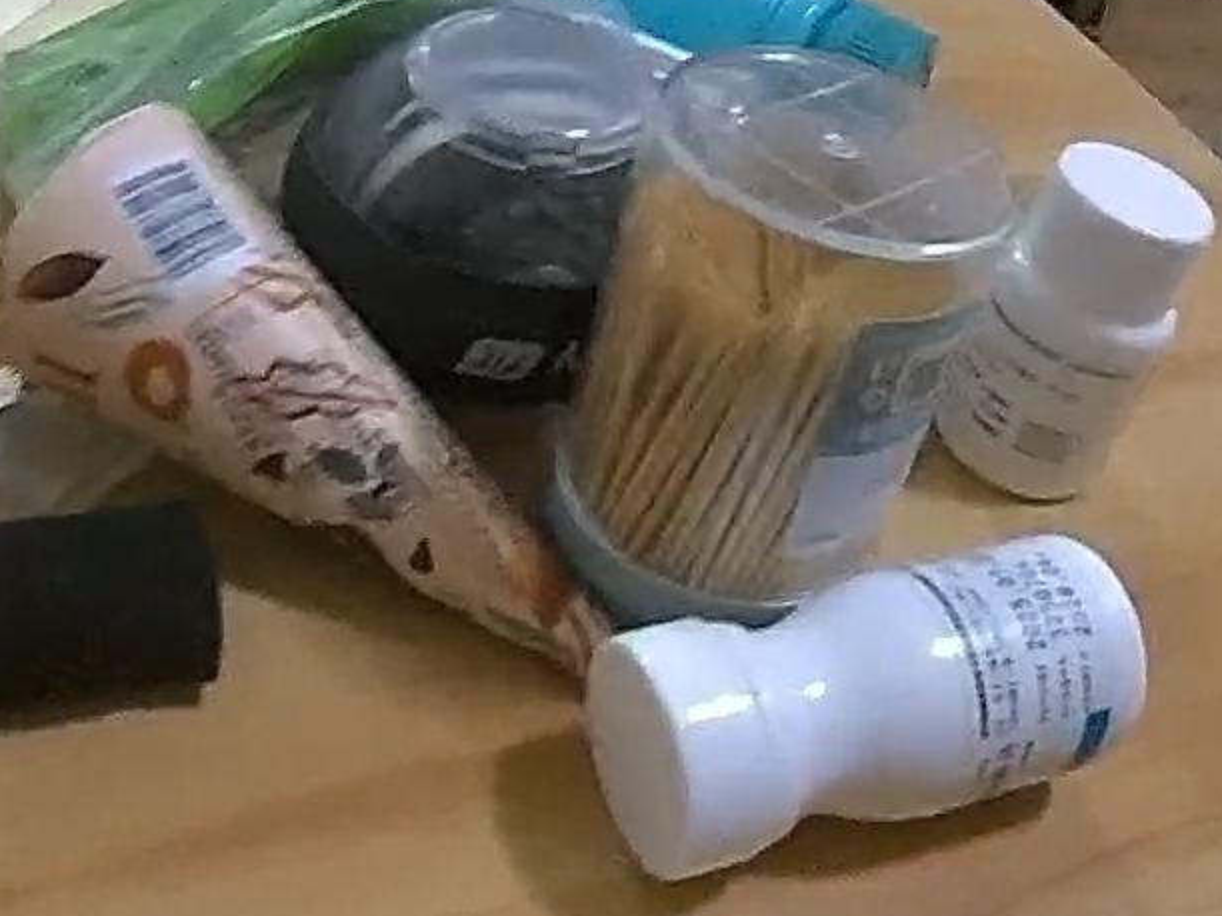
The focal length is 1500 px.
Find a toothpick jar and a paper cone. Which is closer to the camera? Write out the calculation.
Toothpick jar: pixel (781, 343), depth ≈ 17.3 cm
Paper cone: pixel (261, 373), depth ≈ 19.4 cm
Compare the depths: 17.3 < 19.4
Answer: toothpick jar
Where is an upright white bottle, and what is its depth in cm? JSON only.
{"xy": [1071, 323], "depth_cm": 23.8}
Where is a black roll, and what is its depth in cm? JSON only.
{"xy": [81, 613], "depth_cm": 18.4}
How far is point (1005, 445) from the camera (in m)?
0.26
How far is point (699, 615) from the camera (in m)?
0.21
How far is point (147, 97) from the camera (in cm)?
22.9
